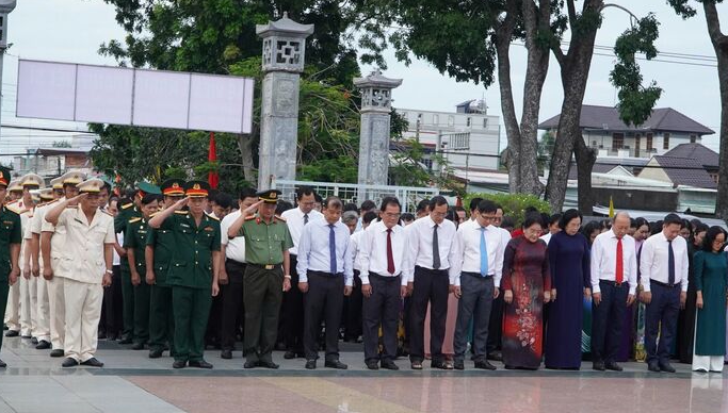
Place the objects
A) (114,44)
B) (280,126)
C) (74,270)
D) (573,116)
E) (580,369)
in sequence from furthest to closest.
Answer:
(114,44) > (573,116) > (280,126) > (580,369) > (74,270)

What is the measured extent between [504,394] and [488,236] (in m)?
2.25

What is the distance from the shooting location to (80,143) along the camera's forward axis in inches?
2749

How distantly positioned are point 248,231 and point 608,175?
55.0 meters

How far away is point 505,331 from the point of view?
12816 millimetres

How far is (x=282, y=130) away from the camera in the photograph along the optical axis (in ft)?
60.2

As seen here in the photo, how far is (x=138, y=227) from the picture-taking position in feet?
41.3

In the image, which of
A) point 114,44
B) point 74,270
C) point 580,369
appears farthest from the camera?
point 114,44

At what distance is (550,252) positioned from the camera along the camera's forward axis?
42.7 feet

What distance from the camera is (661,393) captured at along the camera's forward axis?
1159 centimetres

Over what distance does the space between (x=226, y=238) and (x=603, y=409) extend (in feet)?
14.7

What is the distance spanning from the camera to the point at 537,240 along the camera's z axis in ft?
41.8

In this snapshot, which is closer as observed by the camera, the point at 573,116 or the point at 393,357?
the point at 393,357

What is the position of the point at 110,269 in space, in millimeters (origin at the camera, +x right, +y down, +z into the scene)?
(-2538, 635, 11628)

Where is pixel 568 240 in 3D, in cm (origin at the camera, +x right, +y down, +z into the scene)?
(229, 38, 1299)

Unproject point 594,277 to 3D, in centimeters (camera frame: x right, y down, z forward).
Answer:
(260, 80, 1312)

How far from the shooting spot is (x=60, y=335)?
11.7 metres

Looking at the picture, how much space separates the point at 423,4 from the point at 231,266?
15.8 metres

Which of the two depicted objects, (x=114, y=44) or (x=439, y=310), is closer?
(x=439, y=310)

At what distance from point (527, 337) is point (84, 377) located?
4912mm

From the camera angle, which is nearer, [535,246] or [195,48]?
[535,246]

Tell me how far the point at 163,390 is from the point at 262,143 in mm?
9031

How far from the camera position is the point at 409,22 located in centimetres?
2828
